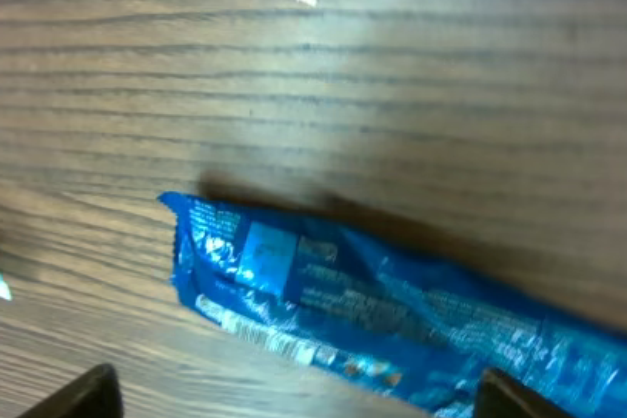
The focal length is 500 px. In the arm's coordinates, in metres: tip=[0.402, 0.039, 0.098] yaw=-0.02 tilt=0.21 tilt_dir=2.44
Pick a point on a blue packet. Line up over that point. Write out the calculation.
Blue packet: pixel (368, 310)
Going straight down, the gripper lands at: (334, 243)
Offset right in the picture ≈ 0.013 m
Offset up in the picture ≈ -0.021 m
Picture right, in the arm's axes = (cos(yaw), sin(yaw)) = (cos(-0.02), sin(-0.02)) = (1.000, -0.020)
Picture up, in the arm's axes = (-sin(yaw), cos(yaw)) = (0.020, 1.000)
Move = offset right * picture right + offset up * picture up = 0.013 * (1.000, -0.020) + (-0.021) * (0.020, 1.000) = (0.013, -0.021) m
Goal = tip + move = (0.402, 0.039) + (0.013, -0.021) = (0.415, 0.018) m
Distance to move = sqrt(0.013^2 + (-0.021)^2) = 0.025 m
Lined up to begin with (within 0.02 m)? 0.025 >= 0.02, so no
